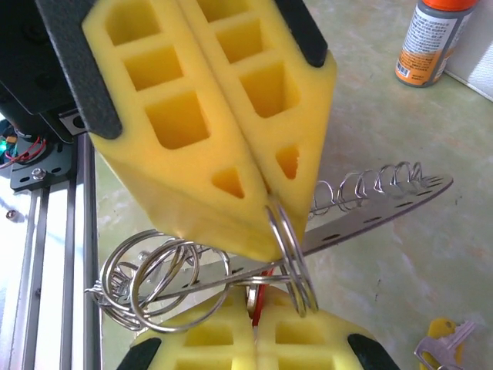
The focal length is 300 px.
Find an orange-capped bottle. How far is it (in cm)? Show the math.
Location: (439, 21)
Edges: (409, 26), (454, 48)
Span in pixels = sqrt((454 - 409)^2 + (48 - 26)^2) = 50 px
Actual span ≈ 5.3 cm
Distance = focal length * actual span / span in pixels = 300 * 5.3 / 50 = 31.8 cm
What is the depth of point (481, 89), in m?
0.338
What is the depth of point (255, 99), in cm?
6.3
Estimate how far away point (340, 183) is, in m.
0.298
